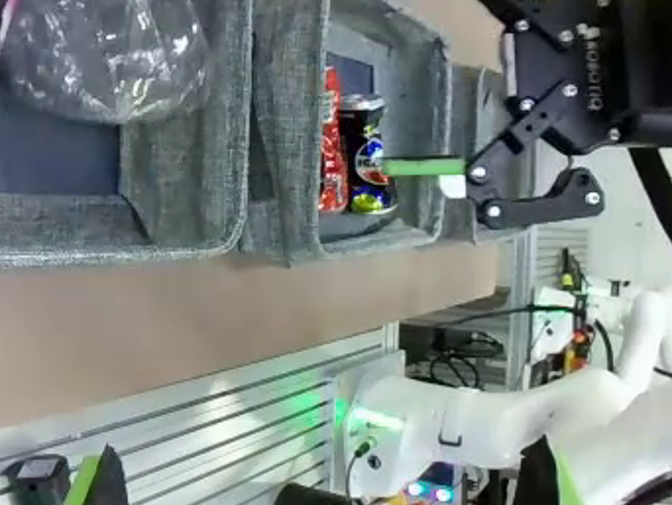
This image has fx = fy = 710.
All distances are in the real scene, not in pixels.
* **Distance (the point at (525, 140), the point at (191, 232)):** 231 mm.
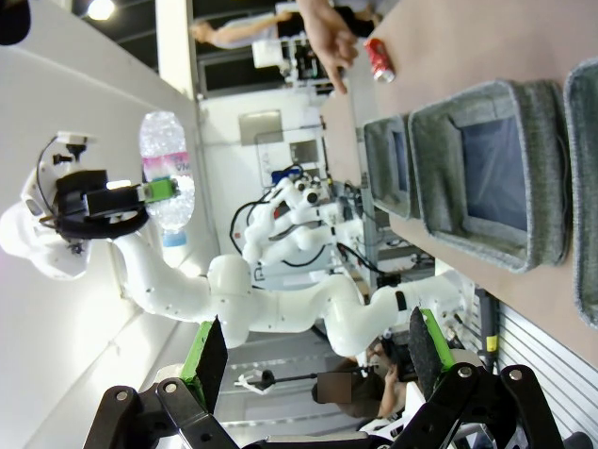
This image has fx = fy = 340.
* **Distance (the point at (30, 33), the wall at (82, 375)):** 2331 mm.
